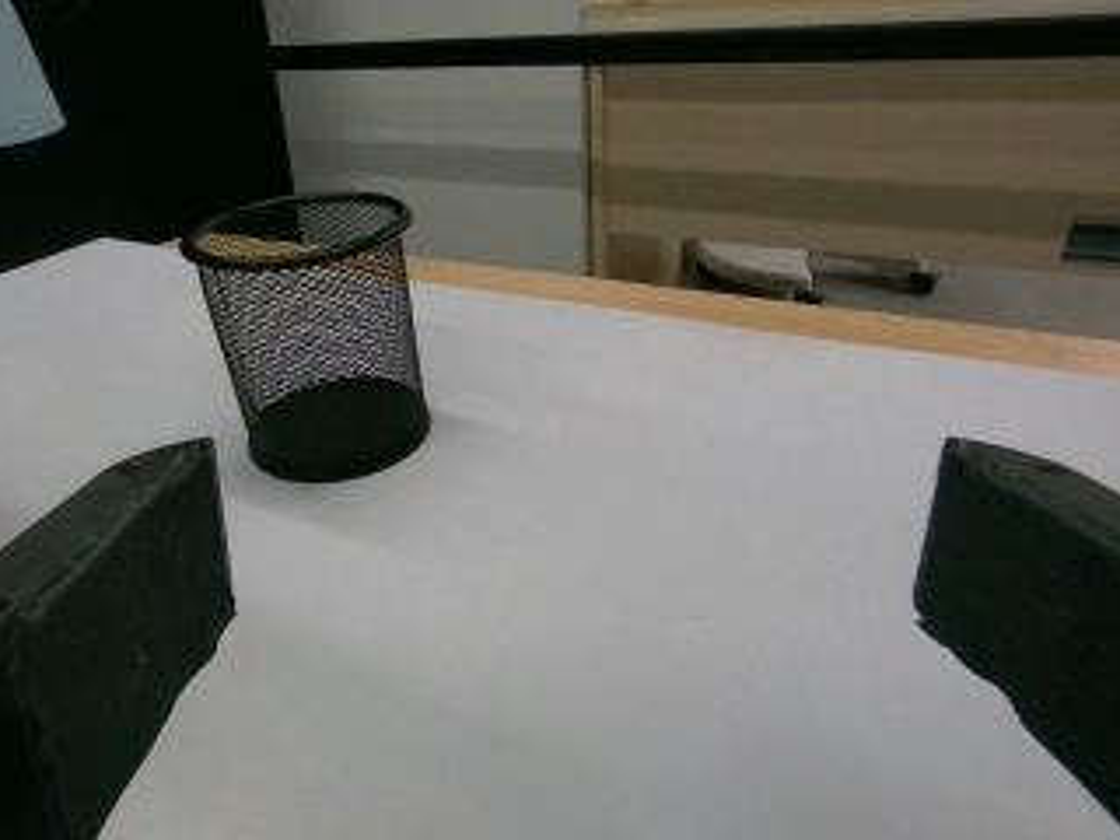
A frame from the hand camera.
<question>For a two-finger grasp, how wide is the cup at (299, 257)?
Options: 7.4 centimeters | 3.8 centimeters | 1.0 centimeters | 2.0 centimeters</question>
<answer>7.4 centimeters</answer>
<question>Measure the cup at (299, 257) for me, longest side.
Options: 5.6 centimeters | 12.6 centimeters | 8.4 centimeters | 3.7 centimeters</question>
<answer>12.6 centimeters</answer>
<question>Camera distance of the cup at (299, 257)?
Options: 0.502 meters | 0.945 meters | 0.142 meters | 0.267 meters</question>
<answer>0.267 meters</answer>
